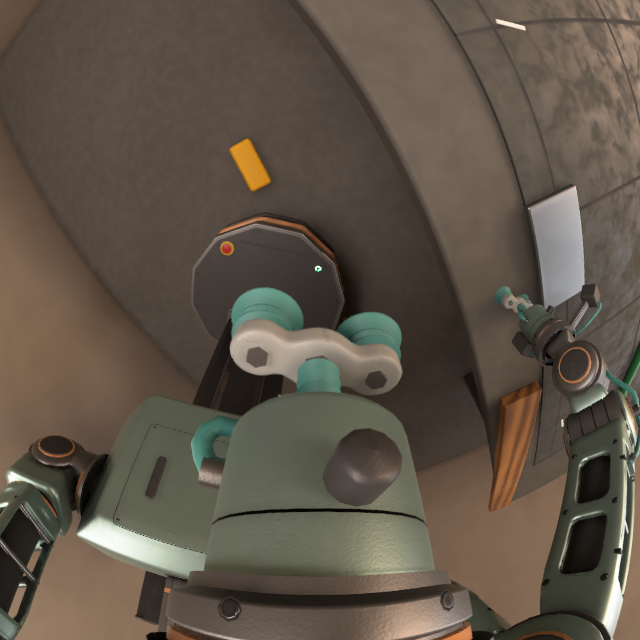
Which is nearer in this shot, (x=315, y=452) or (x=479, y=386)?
(x=315, y=452)

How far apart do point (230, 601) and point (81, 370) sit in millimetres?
1366

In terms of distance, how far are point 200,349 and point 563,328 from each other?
1502 millimetres

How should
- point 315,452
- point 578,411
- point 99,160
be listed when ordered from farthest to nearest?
point 99,160 → point 578,411 → point 315,452

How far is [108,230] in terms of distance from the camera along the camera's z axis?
1082mm

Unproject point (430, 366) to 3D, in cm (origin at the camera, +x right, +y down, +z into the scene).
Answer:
(60.8, 25.6, 152.1)

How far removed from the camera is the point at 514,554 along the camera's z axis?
3.966 ft

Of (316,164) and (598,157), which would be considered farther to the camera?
(316,164)

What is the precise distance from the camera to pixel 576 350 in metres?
0.24

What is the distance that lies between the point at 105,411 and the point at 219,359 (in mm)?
700

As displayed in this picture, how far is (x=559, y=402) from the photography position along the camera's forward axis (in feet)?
1.86

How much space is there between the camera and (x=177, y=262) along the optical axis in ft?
3.90

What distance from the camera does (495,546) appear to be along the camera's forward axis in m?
1.34

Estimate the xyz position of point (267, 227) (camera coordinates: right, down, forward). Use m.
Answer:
(-0.163, -0.288, 0.871)

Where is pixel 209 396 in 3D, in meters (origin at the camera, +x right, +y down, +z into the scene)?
(-0.280, 0.194, 0.689)

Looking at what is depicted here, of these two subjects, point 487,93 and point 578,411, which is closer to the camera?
point 578,411

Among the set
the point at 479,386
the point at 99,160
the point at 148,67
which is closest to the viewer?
the point at 479,386

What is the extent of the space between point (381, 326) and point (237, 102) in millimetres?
1128

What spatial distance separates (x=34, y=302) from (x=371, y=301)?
1509 mm

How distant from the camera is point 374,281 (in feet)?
4.10

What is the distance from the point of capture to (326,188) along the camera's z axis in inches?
40.89

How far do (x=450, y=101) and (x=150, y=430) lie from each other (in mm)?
609

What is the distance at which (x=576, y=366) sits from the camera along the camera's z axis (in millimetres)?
236
